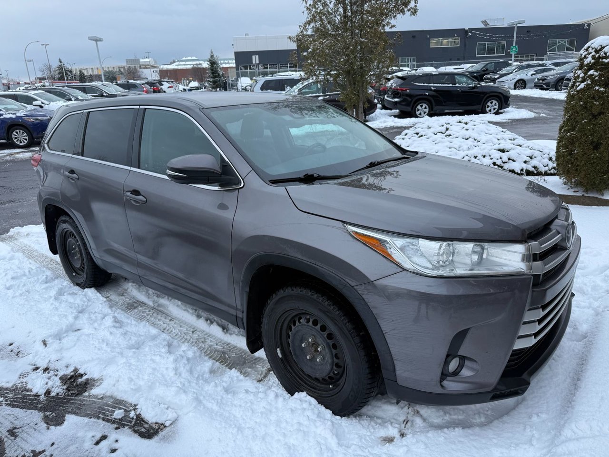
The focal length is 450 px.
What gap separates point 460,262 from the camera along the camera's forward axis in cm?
205

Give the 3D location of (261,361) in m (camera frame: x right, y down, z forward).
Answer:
(-0.30, 0.93, 3.13)

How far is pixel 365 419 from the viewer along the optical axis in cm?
250

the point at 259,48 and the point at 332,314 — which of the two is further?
the point at 259,48

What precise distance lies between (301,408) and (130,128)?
98.1 inches

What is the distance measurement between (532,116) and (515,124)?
93.1 inches

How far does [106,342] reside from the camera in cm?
338

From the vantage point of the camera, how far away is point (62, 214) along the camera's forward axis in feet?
14.8

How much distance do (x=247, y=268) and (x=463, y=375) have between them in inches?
50.4

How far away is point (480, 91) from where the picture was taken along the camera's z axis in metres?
16.4

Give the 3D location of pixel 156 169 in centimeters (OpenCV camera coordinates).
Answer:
(-108, -43, 328)

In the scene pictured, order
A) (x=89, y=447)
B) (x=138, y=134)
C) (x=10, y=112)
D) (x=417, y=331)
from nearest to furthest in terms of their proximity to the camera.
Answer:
(x=417, y=331) → (x=89, y=447) → (x=138, y=134) → (x=10, y=112)

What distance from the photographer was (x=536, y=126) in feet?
45.4

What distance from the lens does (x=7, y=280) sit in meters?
4.56

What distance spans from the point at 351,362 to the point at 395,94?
15.6 metres

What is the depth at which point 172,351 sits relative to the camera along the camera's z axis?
327cm

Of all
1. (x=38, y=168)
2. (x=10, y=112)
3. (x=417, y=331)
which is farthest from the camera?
(x=10, y=112)

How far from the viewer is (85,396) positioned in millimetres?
2859

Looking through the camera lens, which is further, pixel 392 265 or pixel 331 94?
pixel 331 94

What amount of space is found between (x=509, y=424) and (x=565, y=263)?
91cm

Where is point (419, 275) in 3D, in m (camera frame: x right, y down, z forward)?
(0.52, 0.21, 2.03)

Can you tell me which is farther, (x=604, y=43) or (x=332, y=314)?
(x=604, y=43)

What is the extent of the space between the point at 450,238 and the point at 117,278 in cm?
379
